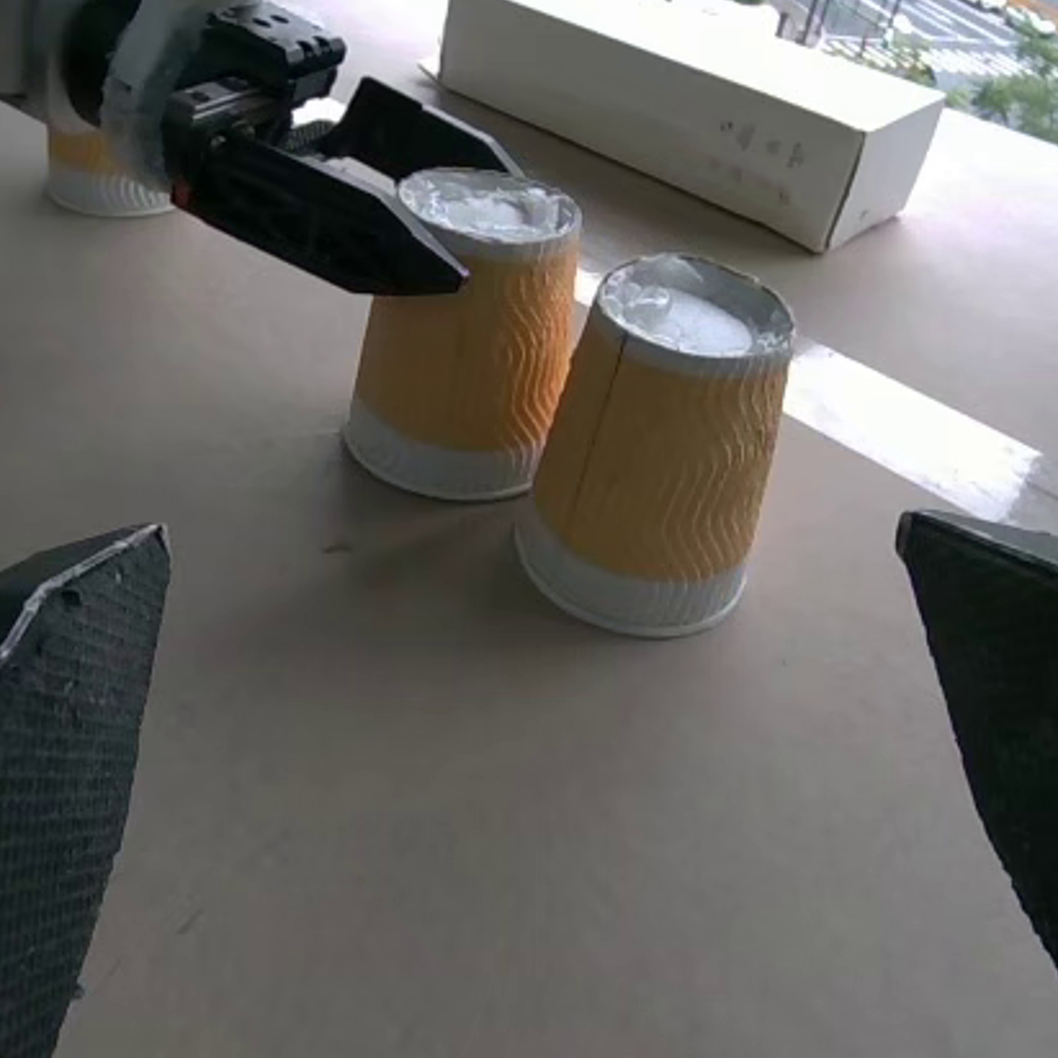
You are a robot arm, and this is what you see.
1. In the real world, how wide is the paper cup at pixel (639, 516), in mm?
56
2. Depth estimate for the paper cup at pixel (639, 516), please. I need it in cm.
26.0
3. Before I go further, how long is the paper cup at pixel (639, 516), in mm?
101
